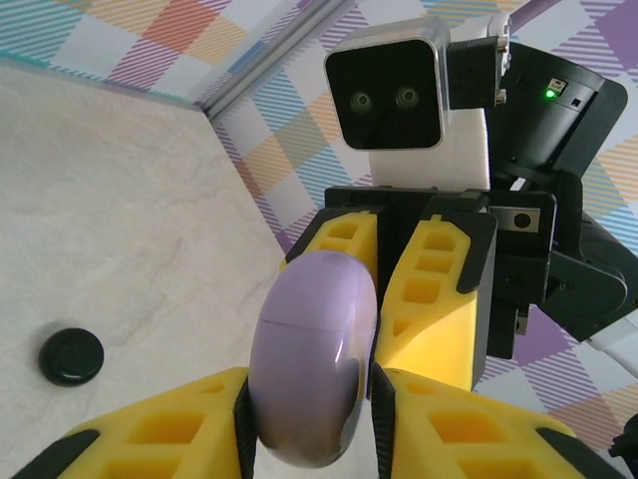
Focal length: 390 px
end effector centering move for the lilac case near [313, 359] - 0.1 centimetres to the left and 1.7 centimetres up
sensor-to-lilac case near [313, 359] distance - 7.8 centimetres
